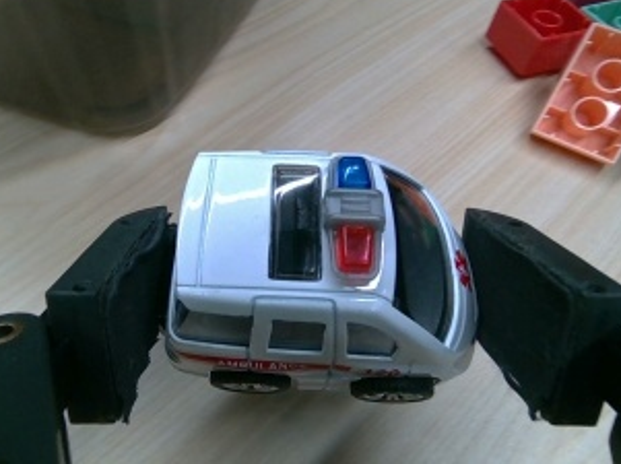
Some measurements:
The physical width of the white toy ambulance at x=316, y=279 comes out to 5 cm.
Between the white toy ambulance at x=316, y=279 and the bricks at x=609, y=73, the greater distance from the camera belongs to the bricks.
